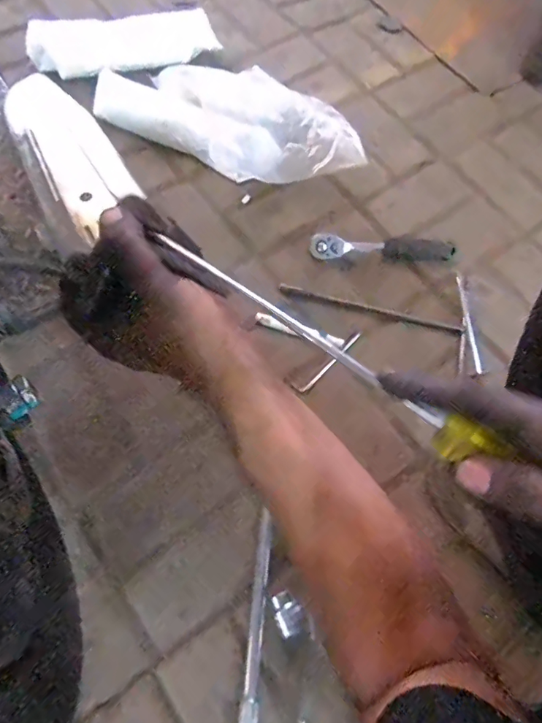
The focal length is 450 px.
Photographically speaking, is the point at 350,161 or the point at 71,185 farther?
the point at 350,161

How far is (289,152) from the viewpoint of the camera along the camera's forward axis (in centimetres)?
79.5

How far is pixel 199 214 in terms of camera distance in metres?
0.792

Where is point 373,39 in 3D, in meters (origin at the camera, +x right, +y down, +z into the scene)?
(0.226, -0.707, 0.991)

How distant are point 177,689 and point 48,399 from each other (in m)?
0.389

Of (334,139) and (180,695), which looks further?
(334,139)

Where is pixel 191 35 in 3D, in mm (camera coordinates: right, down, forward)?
(-165, -671, 928)

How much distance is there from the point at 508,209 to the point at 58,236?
2.532ft

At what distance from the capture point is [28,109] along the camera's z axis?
0.805 meters

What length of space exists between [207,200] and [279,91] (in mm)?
243

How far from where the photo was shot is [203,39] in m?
0.936

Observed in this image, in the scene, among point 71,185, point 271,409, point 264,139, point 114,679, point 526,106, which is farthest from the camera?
point 526,106

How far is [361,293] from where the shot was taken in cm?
74.1

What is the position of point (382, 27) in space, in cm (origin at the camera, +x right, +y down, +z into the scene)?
(24.7, -74.2, 100.1)

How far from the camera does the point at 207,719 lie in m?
0.512

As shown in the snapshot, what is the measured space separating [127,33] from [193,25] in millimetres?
134

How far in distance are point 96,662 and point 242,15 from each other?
1.239 m

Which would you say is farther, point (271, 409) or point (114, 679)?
point (114, 679)

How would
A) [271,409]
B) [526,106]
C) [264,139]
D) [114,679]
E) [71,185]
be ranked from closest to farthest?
[271,409] < [114,679] < [71,185] < [264,139] < [526,106]

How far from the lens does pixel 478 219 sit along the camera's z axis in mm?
819

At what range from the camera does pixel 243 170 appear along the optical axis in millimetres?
782

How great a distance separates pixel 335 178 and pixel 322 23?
50.2 centimetres

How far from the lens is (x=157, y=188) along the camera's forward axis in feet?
2.697
